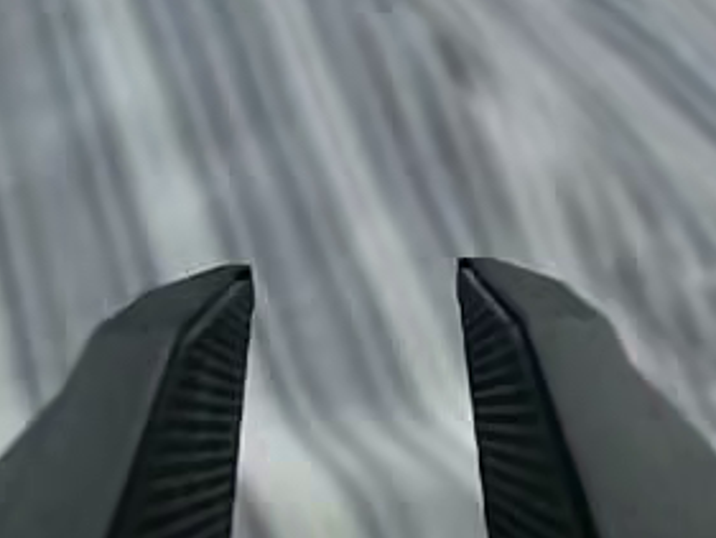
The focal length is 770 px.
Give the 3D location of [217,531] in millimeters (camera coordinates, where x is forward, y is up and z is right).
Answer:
(85, -27, -14)

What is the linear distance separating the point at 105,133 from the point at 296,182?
0.047m

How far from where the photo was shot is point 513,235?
0.205 meters

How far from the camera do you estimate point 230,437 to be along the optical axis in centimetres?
8.9

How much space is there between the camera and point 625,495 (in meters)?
0.061

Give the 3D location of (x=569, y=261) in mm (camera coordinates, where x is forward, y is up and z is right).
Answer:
(208, 2, 57)

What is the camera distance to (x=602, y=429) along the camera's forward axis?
6.7 cm

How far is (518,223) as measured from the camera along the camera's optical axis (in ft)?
0.679

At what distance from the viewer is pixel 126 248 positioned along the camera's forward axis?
0.579 ft

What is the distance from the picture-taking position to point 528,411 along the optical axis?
7.3cm

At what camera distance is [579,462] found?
0.064 meters

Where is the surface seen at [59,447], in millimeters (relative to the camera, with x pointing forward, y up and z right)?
(70, -15, -26)

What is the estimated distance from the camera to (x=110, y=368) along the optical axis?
0.251 feet
